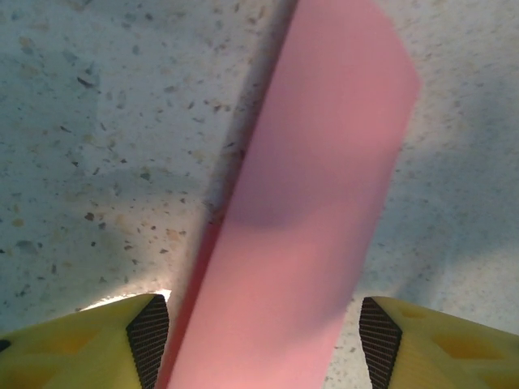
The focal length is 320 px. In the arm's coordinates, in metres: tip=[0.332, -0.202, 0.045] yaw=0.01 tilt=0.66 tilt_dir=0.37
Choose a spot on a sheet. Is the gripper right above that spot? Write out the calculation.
Sheet: at (316, 202)
Where the gripper would land: (212, 266)
Offset right in the picture ≈ 0.052 m
Offset up in the picture ≈ 0.017 m
Picture right, in the arm's axes = (cos(yaw), sin(yaw)) = (cos(0.01), sin(0.01)) = (1.000, 0.010)
Picture up, in the arm's axes = (-sin(yaw), cos(yaw)) = (-0.010, 1.000)
Move = offset right · picture right + offset up · picture up = 0.052 · (1.000, 0.010) + 0.017 · (-0.010, 1.000) = (0.052, 0.018) m
Target = tip + move = (0.332, -0.202) + (0.052, 0.018) = (0.384, -0.184) m
Length of the move = √(0.052² + 0.018²) = 0.055 m
Lined up (within 0.02 m)? 0.055 ≥ 0.02, so no
